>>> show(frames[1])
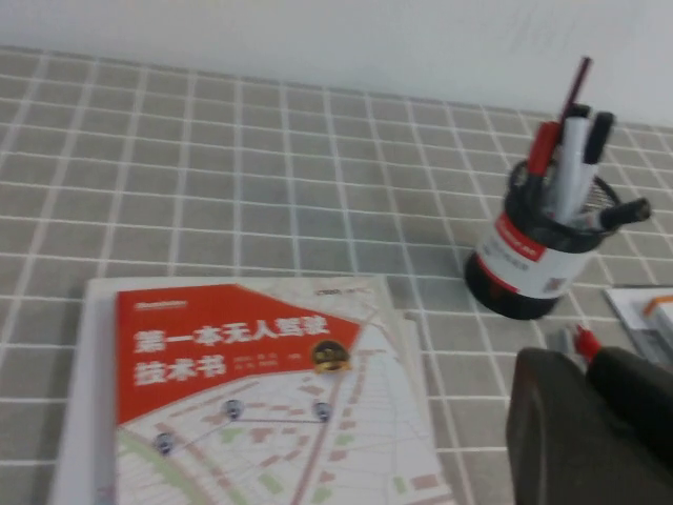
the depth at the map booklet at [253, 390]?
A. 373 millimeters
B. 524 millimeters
A.
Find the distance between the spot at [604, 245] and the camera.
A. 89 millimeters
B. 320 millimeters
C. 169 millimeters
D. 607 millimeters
D.
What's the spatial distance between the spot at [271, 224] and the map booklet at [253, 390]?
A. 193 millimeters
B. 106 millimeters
A.
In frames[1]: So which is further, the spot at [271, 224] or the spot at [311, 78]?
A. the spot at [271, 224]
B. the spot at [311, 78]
B.
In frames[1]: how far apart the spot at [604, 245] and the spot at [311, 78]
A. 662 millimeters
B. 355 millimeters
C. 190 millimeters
B.
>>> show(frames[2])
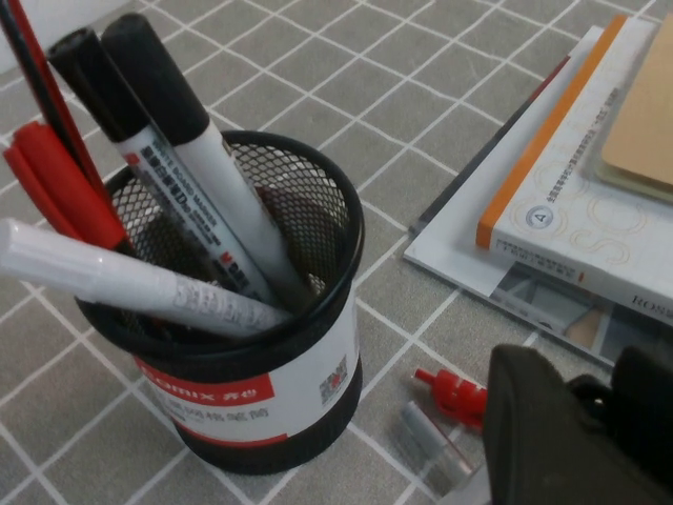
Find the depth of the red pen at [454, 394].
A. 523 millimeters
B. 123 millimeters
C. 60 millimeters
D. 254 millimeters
D.
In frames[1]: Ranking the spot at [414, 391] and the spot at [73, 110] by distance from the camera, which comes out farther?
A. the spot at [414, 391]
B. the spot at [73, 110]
B.
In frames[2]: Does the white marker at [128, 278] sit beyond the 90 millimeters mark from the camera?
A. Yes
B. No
A.
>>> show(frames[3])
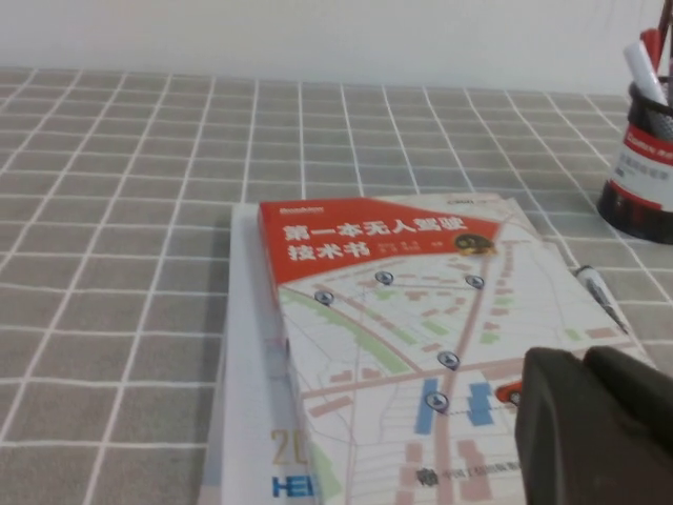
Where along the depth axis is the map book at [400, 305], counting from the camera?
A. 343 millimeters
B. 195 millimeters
A.
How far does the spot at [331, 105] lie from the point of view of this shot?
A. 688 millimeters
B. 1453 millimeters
A.
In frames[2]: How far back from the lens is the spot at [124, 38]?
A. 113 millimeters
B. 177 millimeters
B.
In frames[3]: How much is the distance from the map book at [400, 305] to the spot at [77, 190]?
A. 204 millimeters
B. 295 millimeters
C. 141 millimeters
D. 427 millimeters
B.
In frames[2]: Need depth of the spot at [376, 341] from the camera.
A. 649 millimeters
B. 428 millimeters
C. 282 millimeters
C.
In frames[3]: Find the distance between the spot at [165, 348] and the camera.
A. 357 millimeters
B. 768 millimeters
A.
